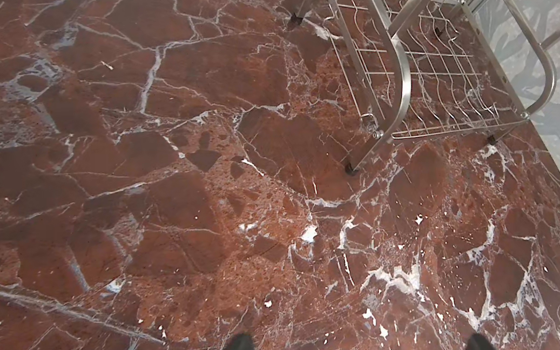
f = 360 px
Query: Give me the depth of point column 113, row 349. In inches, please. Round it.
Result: approx. 12 in
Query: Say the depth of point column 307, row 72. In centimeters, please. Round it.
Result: approx. 49 cm
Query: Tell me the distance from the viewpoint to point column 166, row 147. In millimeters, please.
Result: approx. 392 mm
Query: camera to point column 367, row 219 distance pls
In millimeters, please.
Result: approx. 430 mm
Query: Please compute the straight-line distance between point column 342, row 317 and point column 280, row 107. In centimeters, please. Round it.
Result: approx. 24 cm
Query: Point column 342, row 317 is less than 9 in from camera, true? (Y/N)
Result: N
